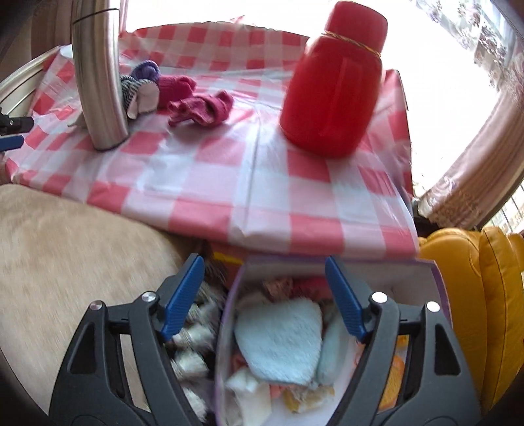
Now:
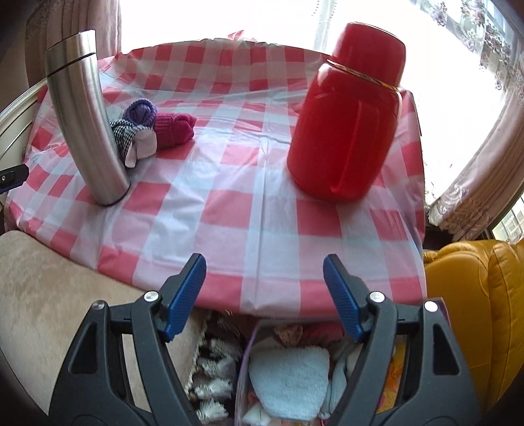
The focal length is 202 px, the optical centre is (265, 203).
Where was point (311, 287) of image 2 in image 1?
[302, 221]
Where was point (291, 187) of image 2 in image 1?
[283, 140]
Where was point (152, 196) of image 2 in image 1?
[150, 141]
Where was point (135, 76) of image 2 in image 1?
[137, 52]
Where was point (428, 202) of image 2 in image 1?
[418, 194]
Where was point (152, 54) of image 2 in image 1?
[155, 33]
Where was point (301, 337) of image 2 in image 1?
[290, 291]
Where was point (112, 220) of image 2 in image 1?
[108, 161]
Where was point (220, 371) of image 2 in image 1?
[202, 316]
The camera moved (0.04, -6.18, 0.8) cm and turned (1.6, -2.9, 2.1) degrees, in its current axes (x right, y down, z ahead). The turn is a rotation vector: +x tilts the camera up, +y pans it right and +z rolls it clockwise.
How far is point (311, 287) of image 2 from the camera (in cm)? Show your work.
Same point in image 1: (302, 221)
Lens distortion: too large to triangulate
Depth ≈ 18.3 cm
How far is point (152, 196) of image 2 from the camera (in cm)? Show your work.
Same point in image 1: (150, 141)
Lens distortion: too large to triangulate
Depth ≈ 23.4 cm
